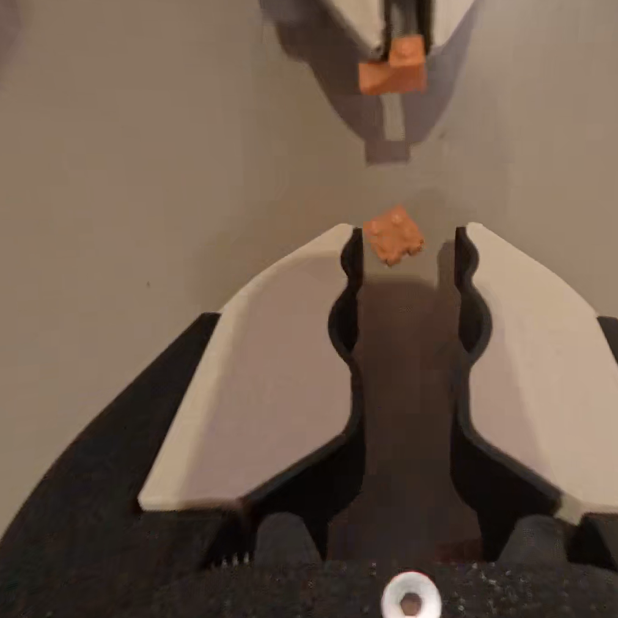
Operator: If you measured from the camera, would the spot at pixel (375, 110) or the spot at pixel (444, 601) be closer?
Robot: spot at pixel (444, 601)
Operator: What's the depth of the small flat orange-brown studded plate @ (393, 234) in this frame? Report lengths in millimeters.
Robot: 163
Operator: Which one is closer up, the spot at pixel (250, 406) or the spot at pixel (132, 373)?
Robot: spot at pixel (250, 406)
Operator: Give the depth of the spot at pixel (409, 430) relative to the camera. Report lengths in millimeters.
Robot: 149
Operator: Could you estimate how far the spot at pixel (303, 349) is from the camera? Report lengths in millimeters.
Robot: 89
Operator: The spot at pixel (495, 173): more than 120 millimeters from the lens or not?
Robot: Yes.
